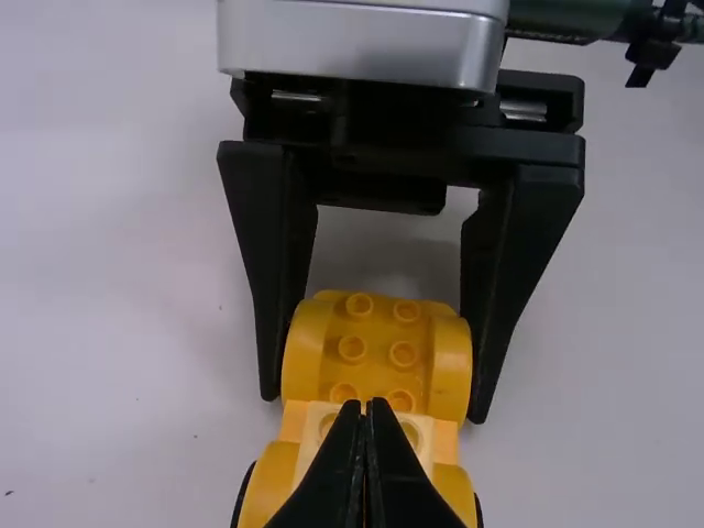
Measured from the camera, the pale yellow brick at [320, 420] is 10 centimeters away.
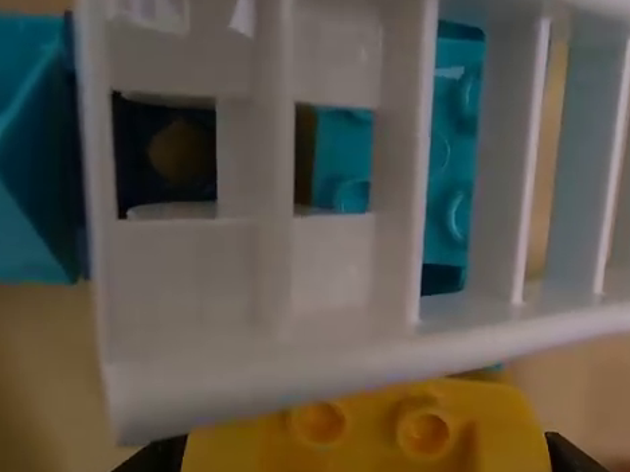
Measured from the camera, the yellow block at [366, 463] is 7 centimeters away.
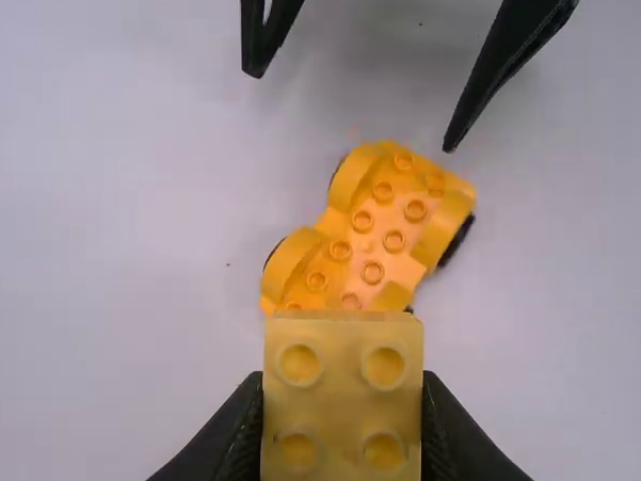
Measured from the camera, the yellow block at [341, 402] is 9 centimeters away.
